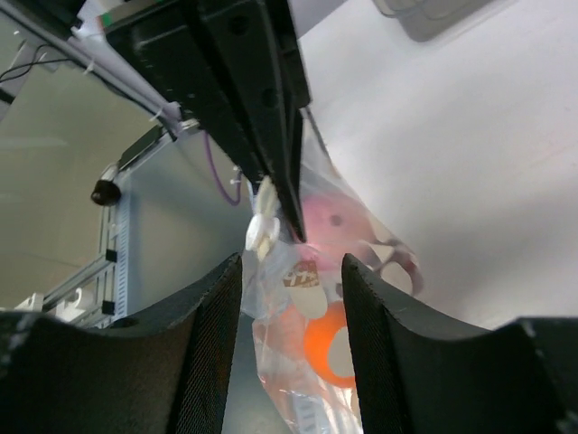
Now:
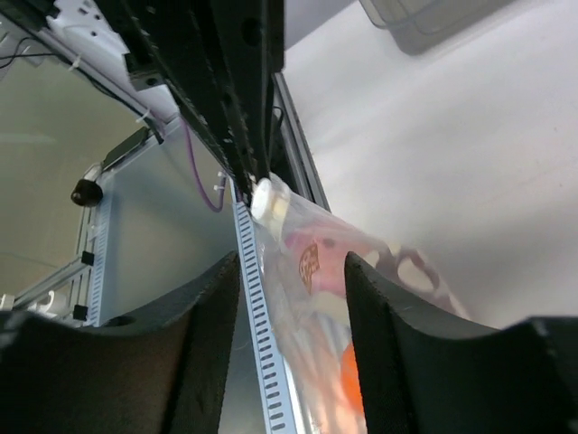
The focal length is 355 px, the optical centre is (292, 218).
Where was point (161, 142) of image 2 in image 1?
[174, 139]
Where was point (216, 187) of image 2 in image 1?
[232, 181]
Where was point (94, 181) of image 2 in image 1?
[111, 181]
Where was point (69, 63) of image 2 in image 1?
[84, 67]
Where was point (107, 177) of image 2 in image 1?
[123, 176]
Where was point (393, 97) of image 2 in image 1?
[402, 84]
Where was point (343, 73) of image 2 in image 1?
[352, 63]
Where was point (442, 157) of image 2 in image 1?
[454, 142]
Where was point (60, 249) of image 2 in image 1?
[82, 248]
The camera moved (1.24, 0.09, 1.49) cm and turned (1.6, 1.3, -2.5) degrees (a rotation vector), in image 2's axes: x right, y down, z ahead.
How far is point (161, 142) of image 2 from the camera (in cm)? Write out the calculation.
Same point in image 1: (174, 139)
Lens distortion: small
Without the rotation = (174, 139) rotated by (-1.6, -1.3, 2.5) degrees = (169, 144)
Parallax in x = 169 − 161 = 8 px, too small to triangulate
Depth ≈ 68.8 cm
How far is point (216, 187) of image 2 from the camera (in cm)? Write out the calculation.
Same point in image 1: (232, 181)
Lens distortion: small
Without the rotation = (232, 181) rotated by (-1.6, -1.3, 2.5) degrees = (225, 188)
Parallax in x = 225 − 216 = 9 px, too small to triangulate
Depth ≈ 57.0 cm
